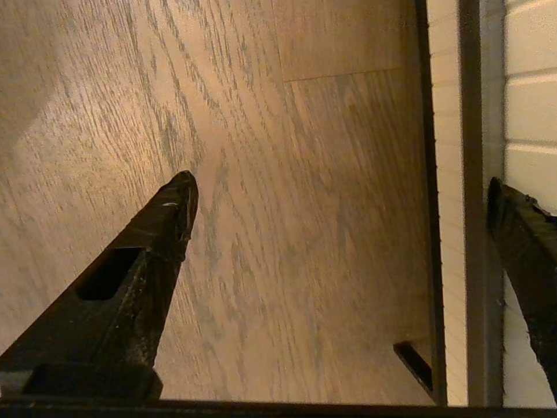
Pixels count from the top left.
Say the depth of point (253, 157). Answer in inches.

Looks like 15.0 inches.

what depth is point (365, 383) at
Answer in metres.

About 0.470 metres.

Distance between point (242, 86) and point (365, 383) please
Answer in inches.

Around 15.3 inches.

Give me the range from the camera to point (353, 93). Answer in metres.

Around 0.379 metres.

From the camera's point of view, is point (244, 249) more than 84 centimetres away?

No

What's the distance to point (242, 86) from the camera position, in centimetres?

It's about 36.2 centimetres away.

